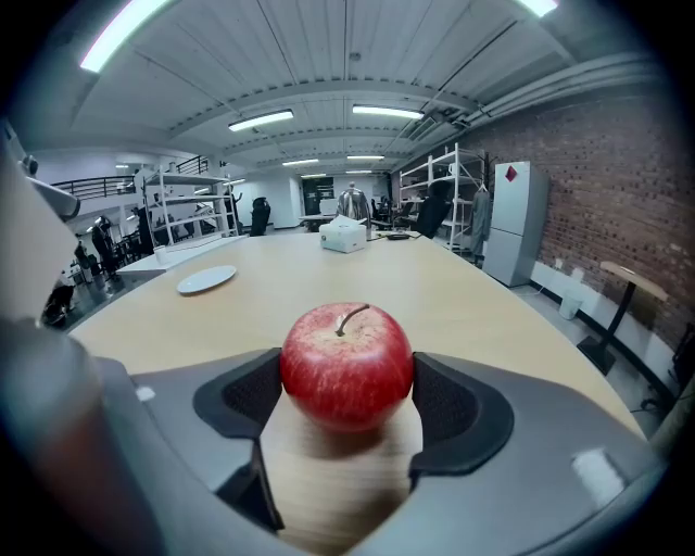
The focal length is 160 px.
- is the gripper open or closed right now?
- it's partly open, with its fingers on either side of an apple.
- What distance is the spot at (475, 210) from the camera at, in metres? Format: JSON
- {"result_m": 2.06}
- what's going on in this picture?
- a gripper is reaching around a red apple on a light wooden table, with a white plate and a tissue box further back in a big workshop-like room.
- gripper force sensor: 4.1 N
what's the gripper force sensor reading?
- it's reading 4.1 N.
